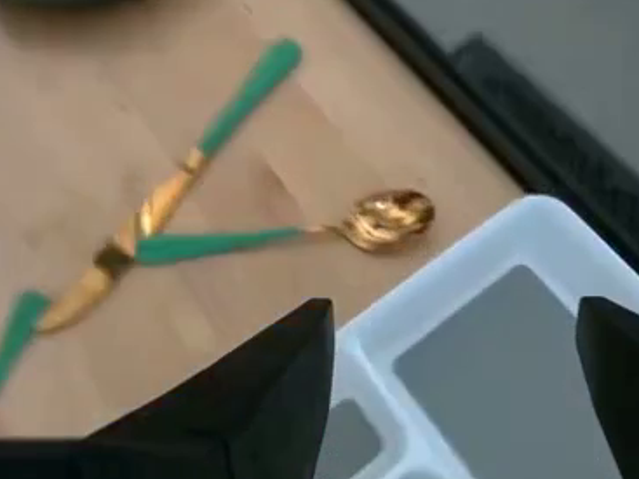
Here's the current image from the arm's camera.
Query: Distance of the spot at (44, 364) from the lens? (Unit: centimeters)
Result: ~31.9 centimeters
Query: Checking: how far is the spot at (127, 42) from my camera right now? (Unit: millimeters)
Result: ~403 millimeters
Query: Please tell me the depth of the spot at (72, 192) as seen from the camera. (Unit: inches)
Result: ~14.2 inches
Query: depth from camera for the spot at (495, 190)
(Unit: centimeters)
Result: ~32.0 centimeters
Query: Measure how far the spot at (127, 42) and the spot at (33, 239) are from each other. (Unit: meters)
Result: ~0.148 meters
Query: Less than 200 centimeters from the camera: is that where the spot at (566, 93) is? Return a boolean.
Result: true
